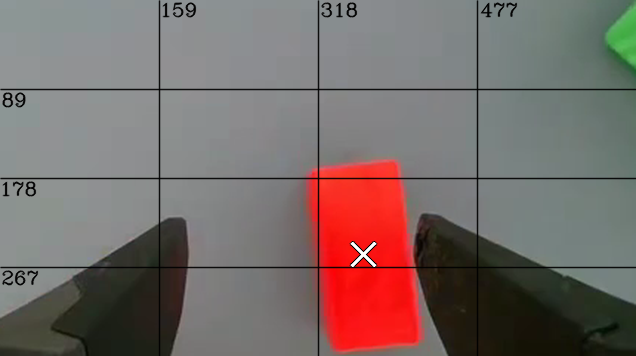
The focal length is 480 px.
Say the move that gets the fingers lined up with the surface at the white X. right: 25 millimeters and down: 28 millimeters
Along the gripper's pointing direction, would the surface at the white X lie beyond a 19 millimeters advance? yep
